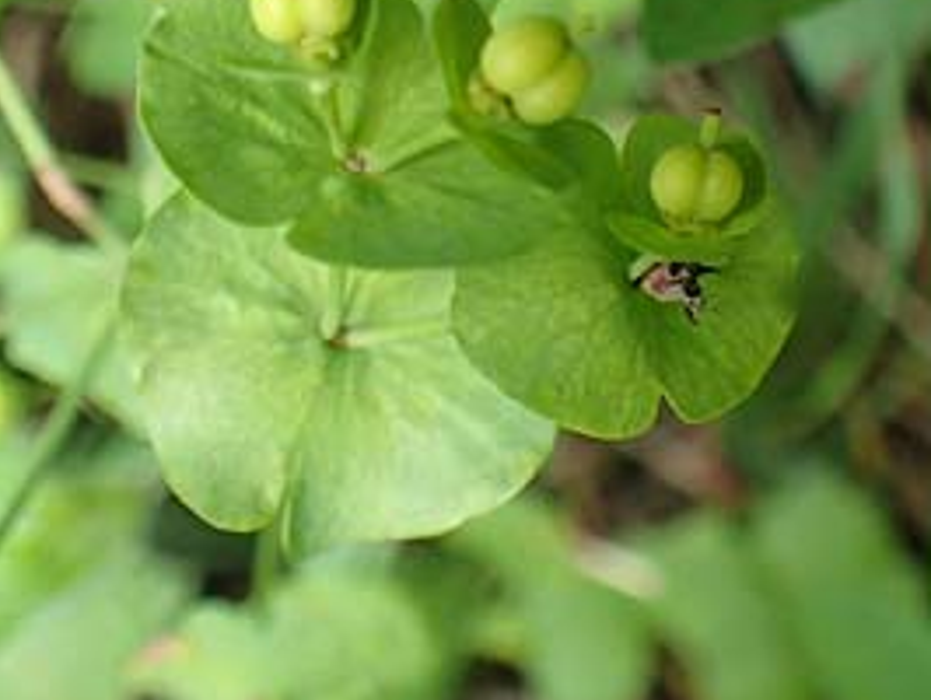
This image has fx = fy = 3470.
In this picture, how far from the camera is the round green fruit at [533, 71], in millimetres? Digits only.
142
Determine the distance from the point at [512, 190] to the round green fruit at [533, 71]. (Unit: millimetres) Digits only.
7
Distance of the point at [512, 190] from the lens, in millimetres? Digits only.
146
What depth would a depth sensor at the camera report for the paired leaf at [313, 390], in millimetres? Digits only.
154
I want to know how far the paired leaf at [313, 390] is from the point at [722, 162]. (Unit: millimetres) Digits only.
24
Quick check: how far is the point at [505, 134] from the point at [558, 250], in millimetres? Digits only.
7
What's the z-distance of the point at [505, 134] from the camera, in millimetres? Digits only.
142
